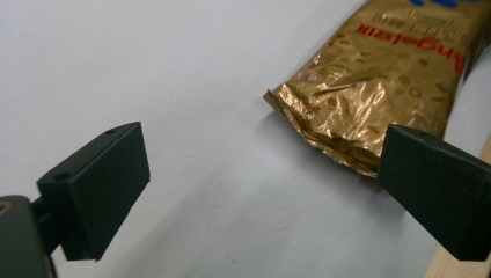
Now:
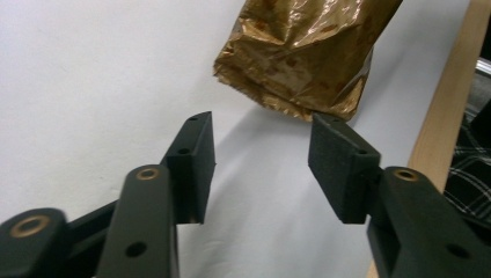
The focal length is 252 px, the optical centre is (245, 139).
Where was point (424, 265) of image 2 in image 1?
on the gripper
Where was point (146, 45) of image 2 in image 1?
[211, 26]
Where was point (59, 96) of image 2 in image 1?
[138, 73]
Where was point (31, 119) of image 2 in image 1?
[117, 92]
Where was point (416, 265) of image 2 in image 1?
on the gripper
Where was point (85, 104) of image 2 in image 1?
[160, 80]
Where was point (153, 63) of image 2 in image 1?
[218, 43]
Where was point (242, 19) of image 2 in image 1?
moved
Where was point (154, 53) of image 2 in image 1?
[219, 34]
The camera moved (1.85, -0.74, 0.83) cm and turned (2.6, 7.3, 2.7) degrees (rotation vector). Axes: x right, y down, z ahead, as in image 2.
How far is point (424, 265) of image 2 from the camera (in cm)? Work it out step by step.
Match in image 1: it moves with the camera, so can't triangulate
Depth by eye ≈ 4.6 cm
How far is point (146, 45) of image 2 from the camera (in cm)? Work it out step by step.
Match in image 1: (211, 26)
Lens distortion: small
With the camera's turn undone = (211, 26) rotated by (-2.6, -7.3, -2.7) degrees = (173, 39)
Disparity in x = 173 − 146 = 27 px
Pixels from centre = 173 − 245 = -72 px
Depth = (focal length × move right − pixels from centre × move ahead) / disparity = (252 × 1.85 − (-72) × 0.83) / 27 = (466.2 − (-59.76)) / 27 = 525.96 / 27 = 19.5 cm
